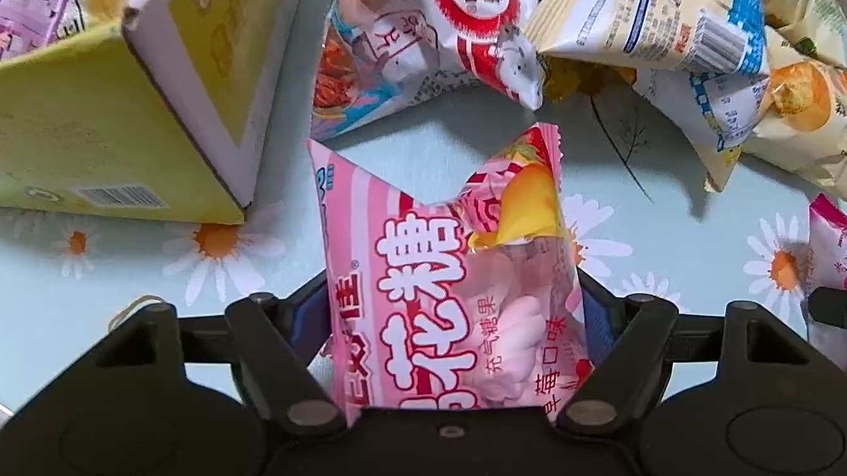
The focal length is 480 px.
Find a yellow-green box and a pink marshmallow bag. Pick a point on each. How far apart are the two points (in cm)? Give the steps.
Yellow-green box: pixel (80, 111), depth: about 11.0 cm
Pink marshmallow bag: pixel (442, 270), depth: about 11.8 cm
Offset in the image plane: about 11.8 cm
Depth offset = 11.8 - 11.0 = 0.8 cm
Distance = sqrt(offset in the image plane^2 + depth offset^2) = sqrt(11.8^2 + 0.8^2) = 11.8 cm
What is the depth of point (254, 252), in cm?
19.4
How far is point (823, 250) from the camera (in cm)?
17.3
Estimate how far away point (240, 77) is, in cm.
16.5
